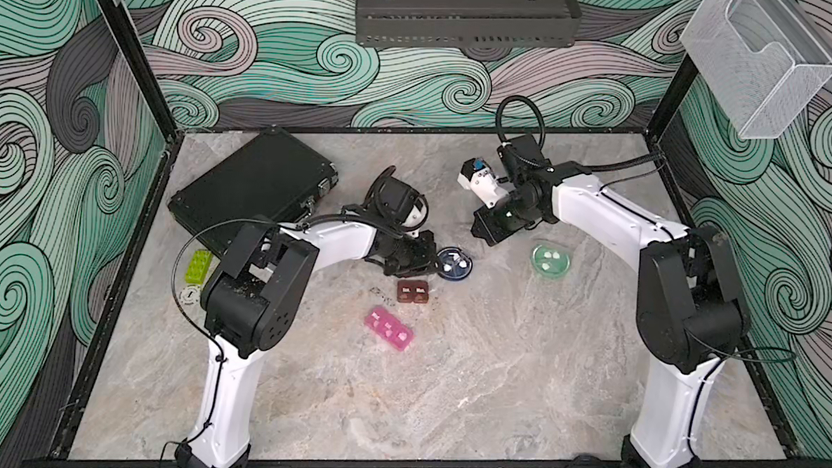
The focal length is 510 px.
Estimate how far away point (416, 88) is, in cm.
119.6
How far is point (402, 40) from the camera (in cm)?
105.7
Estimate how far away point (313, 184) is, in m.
1.054
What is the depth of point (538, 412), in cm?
82.7
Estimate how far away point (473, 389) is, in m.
0.855
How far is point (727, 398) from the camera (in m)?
0.844
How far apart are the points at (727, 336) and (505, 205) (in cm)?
36.4
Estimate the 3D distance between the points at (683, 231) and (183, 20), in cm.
97.6
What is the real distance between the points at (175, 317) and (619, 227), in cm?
76.7
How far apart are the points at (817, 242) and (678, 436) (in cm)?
45.3
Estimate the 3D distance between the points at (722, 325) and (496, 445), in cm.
42.5
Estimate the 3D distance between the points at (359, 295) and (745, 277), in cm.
73.7
